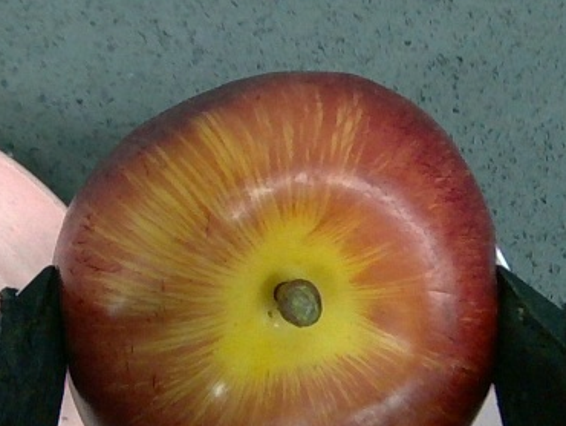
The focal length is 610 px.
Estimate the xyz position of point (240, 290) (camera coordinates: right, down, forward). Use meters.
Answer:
(-0.006, 0.011, 0.088)

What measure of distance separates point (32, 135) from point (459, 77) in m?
0.185

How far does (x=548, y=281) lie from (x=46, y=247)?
0.653ft

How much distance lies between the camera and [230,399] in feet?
0.288

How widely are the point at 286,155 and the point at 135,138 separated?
0.026 m

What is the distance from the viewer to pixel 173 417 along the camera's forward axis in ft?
0.286

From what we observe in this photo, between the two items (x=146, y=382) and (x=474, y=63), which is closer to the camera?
(x=146, y=382)

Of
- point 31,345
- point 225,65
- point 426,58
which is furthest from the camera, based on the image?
point 426,58

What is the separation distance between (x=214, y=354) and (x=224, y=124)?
0.109ft

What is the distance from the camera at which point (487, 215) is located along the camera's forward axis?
10.1cm

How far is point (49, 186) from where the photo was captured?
219mm

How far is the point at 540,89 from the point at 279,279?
0.241 meters

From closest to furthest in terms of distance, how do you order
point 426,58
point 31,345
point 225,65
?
1. point 31,345
2. point 225,65
3. point 426,58

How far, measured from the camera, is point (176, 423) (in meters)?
0.087

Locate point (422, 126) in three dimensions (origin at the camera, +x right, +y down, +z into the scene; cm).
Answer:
(2.2, -1.4, 9.9)

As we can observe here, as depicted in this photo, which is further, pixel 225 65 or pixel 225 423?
pixel 225 65

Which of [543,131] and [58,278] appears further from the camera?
[543,131]

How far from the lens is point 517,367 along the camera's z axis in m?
0.094

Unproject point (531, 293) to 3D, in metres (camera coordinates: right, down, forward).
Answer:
(0.037, 0.012, 0.098)

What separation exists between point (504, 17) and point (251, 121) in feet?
0.803

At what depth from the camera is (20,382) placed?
0.074 m

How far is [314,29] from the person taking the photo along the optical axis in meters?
0.268

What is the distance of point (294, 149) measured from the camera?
0.089m
